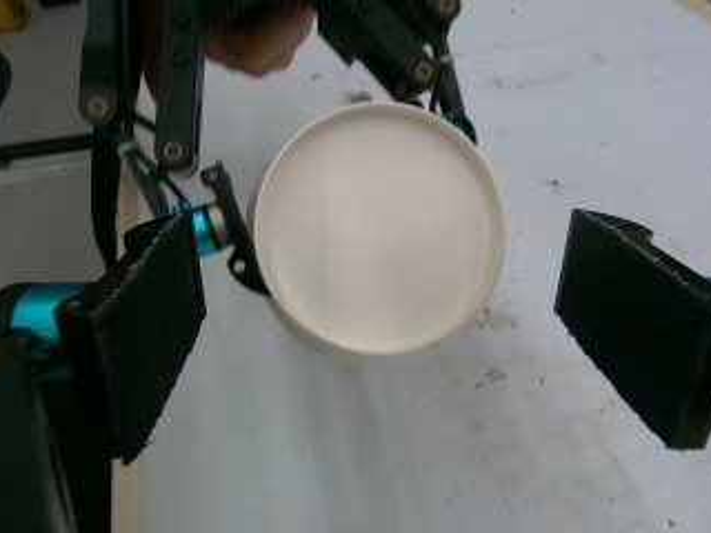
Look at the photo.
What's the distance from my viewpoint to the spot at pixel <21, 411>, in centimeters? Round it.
Depth: 6 centimeters.
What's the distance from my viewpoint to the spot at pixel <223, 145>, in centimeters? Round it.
Depth: 34 centimeters.
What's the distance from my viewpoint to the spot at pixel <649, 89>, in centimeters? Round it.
Depth: 37 centimeters.
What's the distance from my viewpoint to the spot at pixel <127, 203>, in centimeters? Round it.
Depth: 31 centimeters.
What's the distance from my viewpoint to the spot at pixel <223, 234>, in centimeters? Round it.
Depth: 13 centimeters.
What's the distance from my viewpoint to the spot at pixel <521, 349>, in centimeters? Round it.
Depth: 23 centimeters.
